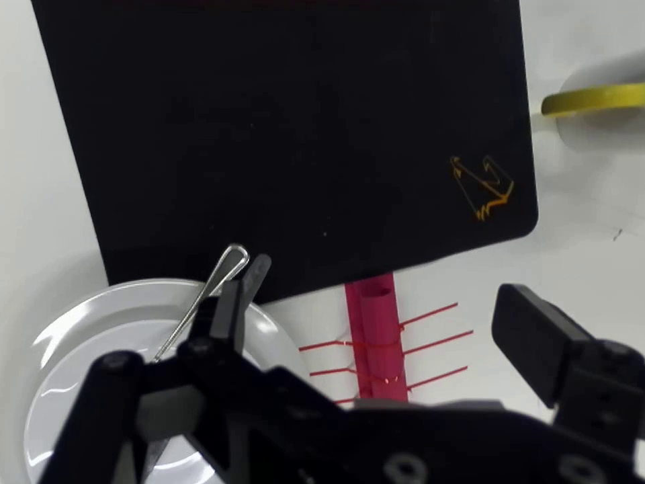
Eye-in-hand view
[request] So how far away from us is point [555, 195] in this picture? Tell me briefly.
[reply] Roughly 43.7cm from the viewpoint.
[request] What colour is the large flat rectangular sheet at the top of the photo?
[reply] The large flat sheet is black.
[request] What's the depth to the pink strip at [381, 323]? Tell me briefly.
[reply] 38.6cm or so.
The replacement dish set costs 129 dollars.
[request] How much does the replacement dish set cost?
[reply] 129 dollars
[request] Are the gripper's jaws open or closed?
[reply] The gripper's jaws are open.
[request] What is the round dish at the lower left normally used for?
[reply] Holding or serving food
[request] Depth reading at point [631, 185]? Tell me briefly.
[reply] Depth: 45.5cm.
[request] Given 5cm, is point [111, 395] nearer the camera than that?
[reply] no
